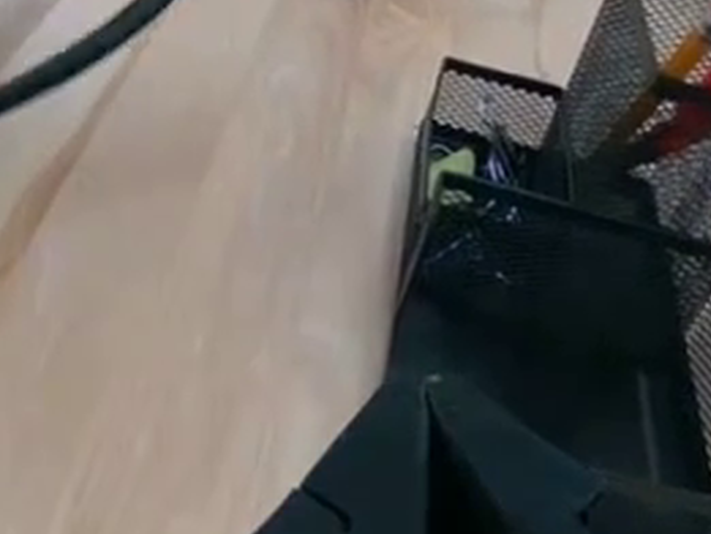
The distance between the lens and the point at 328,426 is 0.260 m.
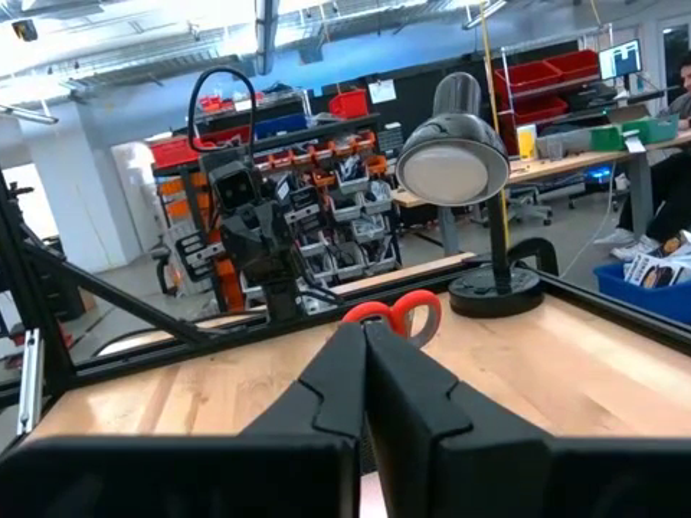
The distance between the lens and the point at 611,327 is 0.534 m.
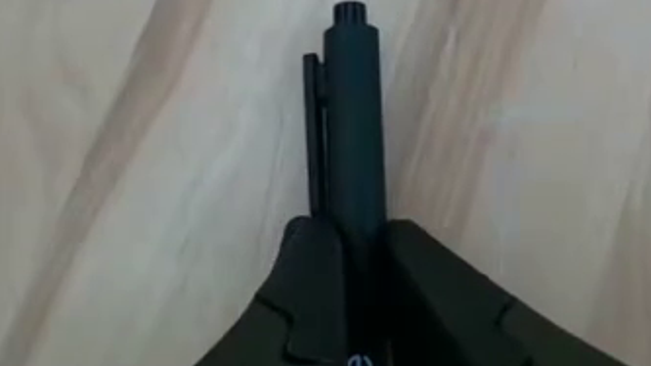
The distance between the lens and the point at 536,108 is 0.098 m.
